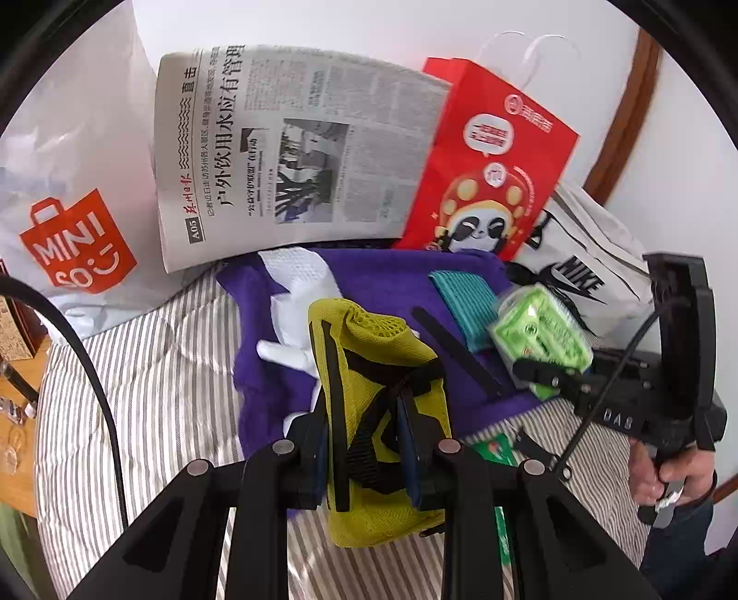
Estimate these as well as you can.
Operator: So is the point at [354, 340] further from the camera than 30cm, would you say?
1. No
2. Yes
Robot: 1
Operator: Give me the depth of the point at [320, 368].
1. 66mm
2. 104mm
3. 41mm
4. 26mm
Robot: 2
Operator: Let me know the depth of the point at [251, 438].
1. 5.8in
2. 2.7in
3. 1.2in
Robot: 1
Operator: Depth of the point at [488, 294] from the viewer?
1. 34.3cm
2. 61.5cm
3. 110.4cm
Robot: 1
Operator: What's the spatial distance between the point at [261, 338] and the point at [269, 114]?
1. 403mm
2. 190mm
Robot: 2
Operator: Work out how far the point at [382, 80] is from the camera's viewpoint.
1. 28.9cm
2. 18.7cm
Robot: 2
